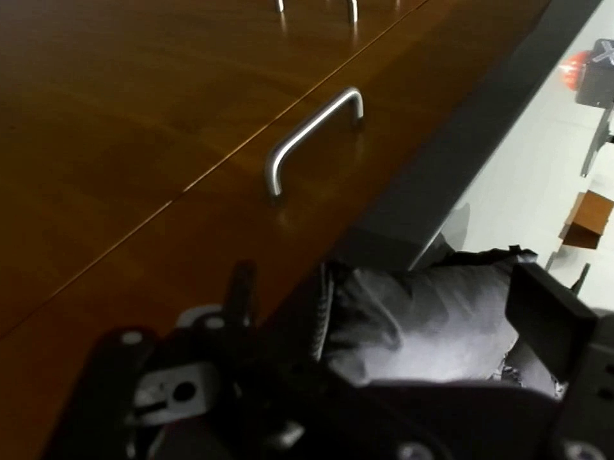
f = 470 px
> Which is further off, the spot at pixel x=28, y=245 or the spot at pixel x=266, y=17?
spot at pixel x=266, y=17
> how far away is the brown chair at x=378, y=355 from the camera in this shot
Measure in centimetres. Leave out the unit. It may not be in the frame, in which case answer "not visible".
not visible
